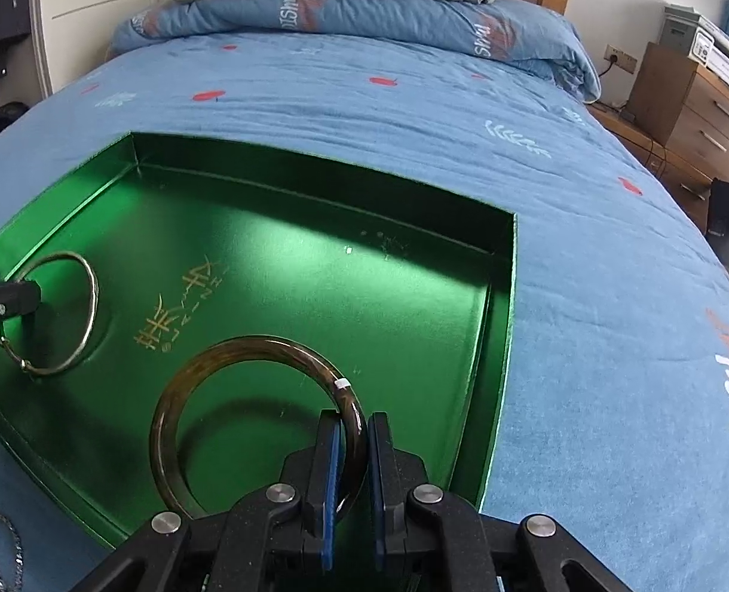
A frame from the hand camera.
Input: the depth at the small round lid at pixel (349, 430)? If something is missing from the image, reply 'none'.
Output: none
Input: Give a pixel on the bedsheet, and its distance along the optical axis in cm. If something is missing from the image, reply 'none'.
Output: (614, 277), 23.7 cm
